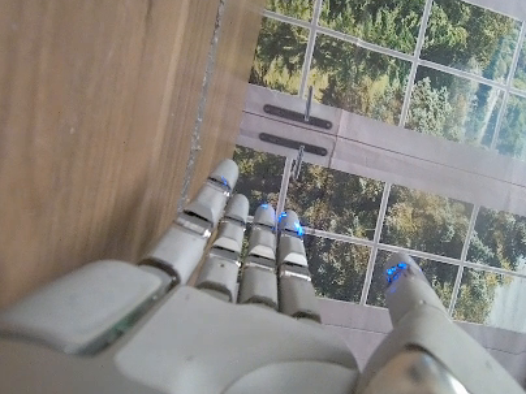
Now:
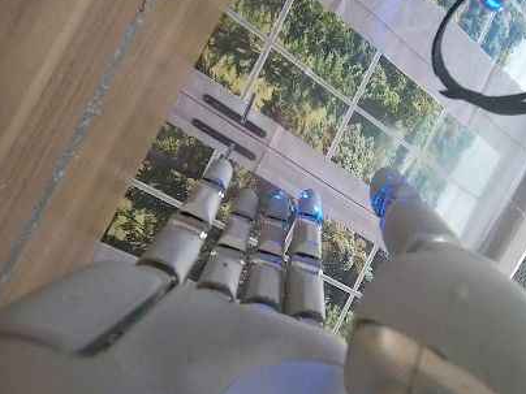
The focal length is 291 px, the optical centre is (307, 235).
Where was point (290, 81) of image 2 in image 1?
[344, 59]
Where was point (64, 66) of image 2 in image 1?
[174, 105]
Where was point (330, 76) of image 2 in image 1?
[383, 38]
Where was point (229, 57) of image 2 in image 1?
[279, 59]
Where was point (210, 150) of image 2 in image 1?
[282, 159]
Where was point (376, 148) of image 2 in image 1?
[453, 97]
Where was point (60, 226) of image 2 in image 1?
hidden
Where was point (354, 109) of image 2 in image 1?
[418, 64]
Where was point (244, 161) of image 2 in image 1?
[317, 160]
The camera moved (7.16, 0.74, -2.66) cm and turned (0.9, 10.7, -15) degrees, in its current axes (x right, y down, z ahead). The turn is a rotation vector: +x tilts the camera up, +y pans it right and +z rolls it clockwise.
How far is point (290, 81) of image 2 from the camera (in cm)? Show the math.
Same point in image 1: (344, 59)
Lens distortion: small, but non-square pixels can throw off triangulation
Depth by eye ≈ 56.3 cm
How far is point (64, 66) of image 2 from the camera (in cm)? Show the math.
Same point in image 1: (174, 105)
Lens distortion: small, but non-square pixels can throw off triangulation
Depth by eye ≈ 20.8 cm
